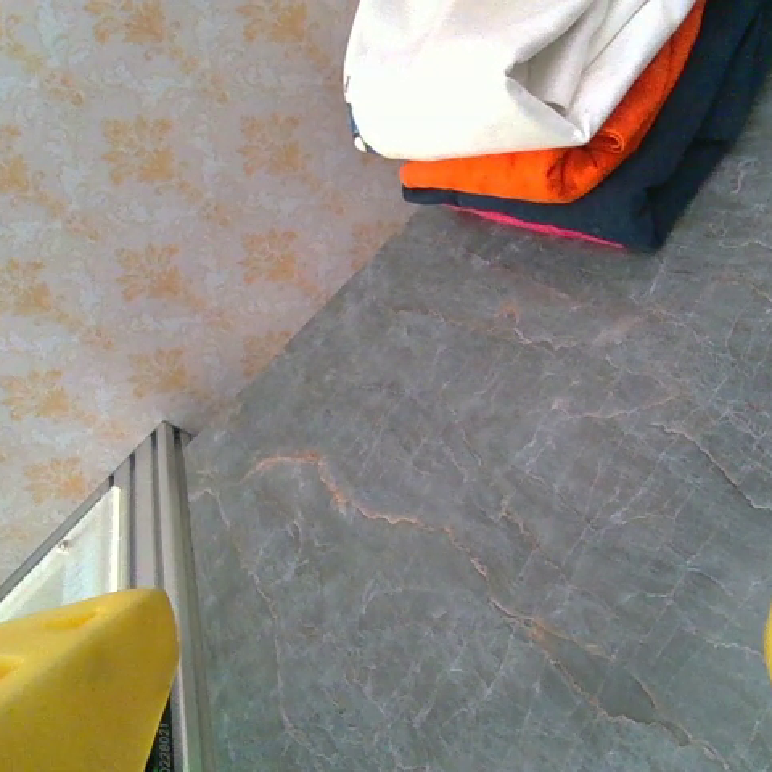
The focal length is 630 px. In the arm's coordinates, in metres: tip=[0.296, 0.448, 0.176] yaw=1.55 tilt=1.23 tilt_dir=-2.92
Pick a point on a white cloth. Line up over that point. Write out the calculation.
White cloth: at (449, 79)
Going straight down, the gripper lands at: (757, 763)
Error right in the picture ≈ -0.026 m
Error up in the picture ≈ 0.254 m
Picture right, in the arm's axes = (cos(yaw), sin(yaw)) = (cos(1.55), sin(1.55)) = (0.021, 1.000)
Picture up, in the arm's axes = (-sin(yaw), cos(yaw)) = (-1.000, 0.021)
Move = error right × picture right + error up × picture up = -0.026 × (0.021, 1.000) + 0.254 × (-1.000, 0.021) = (-0.255, -0.021) m
Goal = tip + move = (0.296, 0.448) + (-0.255, -0.021) = (0.041, 0.427) m
Length of the move = √((-0.255)² + (-0.021)²) = 0.256 m
Lined up before the move (within 0.02 m)? 0.256 ≥ 0.02, so no
